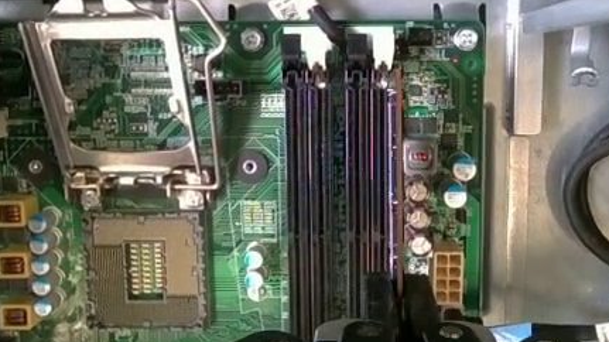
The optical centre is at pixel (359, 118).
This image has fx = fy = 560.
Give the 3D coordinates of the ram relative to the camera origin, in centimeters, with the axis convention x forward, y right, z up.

(18.5, 1.3, -2.6)

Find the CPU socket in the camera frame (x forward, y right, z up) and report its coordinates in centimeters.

(19.5, -7.7, -5.3)

